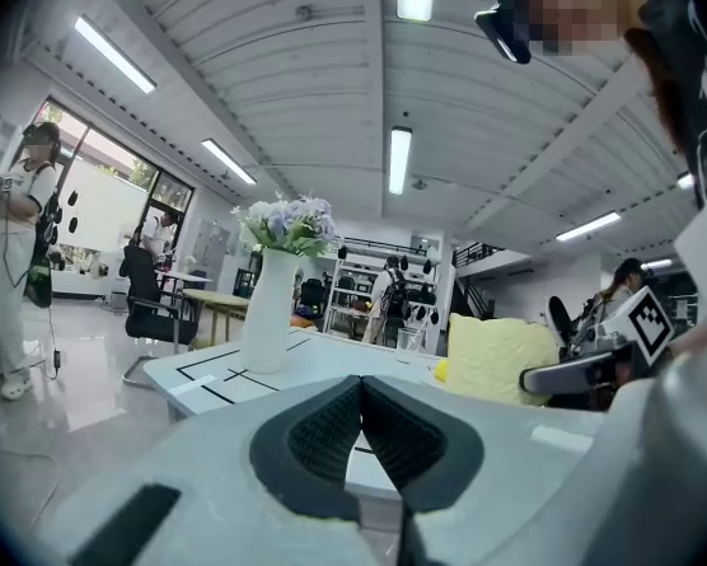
Input: Roughly how far is the white vase at (268, 323) from pixel (331, 134) in the actual scene?
A) 2.69 m B) 4.29 m
Output: A
Input: Roughly how far is pixel (261, 235) from pixel (511, 230) in the actual scene?
A) 10.18 m B) 1.08 m C) 2.28 m D) 4.82 m
Output: D
Input: Roughly how far is pixel (425, 368) from pixel (460, 228) in the actual scene?
A) 4.17 m B) 8.24 m C) 2.97 m D) 5.86 m
Output: A
